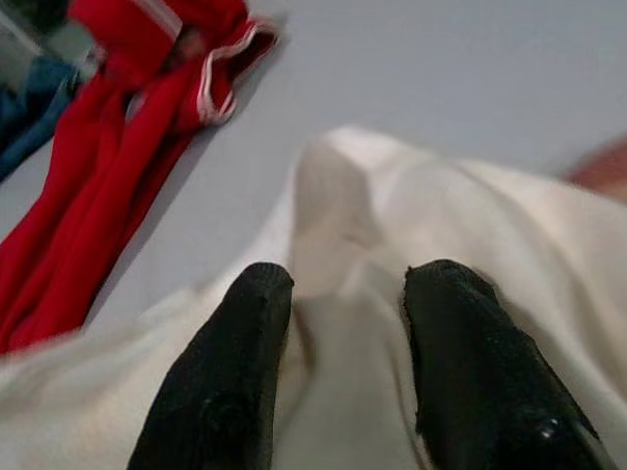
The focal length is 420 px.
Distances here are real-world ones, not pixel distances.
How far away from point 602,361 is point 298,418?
0.196ft

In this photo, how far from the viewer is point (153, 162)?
28.4cm

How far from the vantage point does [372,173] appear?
0.155 m

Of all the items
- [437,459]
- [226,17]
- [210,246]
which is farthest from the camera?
[226,17]

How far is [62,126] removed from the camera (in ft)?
1.050

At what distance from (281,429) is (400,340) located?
31mm

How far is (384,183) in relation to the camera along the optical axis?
147mm

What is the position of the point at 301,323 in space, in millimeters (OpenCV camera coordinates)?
(-3, 22, 104)

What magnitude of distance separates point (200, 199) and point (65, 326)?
10.6cm

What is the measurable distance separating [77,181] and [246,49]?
16.3cm

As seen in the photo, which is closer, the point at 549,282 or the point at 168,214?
the point at 549,282

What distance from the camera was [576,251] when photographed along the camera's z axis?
93 mm

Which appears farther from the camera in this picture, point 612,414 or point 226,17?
point 226,17

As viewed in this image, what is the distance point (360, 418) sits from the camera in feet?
0.271

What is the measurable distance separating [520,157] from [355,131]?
6.6cm

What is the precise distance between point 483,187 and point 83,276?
22.8cm

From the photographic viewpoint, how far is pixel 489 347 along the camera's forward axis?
0.218 ft

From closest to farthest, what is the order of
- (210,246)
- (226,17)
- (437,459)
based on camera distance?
(437,459), (210,246), (226,17)

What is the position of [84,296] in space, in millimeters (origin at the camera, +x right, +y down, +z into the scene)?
(-135, 36, 243)

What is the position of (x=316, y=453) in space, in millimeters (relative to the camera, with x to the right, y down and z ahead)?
(0, 42, 80)

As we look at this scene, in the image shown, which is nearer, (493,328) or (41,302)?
(493,328)

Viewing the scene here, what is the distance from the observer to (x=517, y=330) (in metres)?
0.071

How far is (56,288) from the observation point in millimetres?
236
